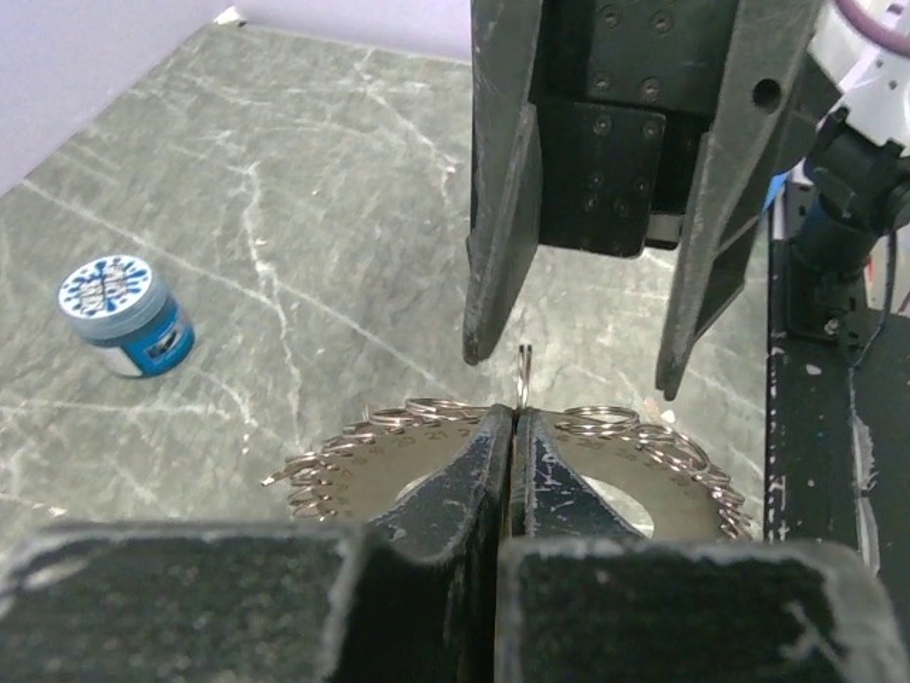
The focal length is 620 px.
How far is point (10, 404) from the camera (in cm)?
44.0
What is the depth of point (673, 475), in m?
0.17
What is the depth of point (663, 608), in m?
0.03
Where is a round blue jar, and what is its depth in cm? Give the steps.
Position in the image: (121, 309)
Edge pixels: (87, 263), (167, 370)
Size in the image = sqrt((167 - 87)**2 + (370 - 263)**2) = 134 px
Actual size ~ 9.1 cm
Distance from the camera = focal length * actual size / size in the image = 620 * 9.1 / 134 = 42.1 cm
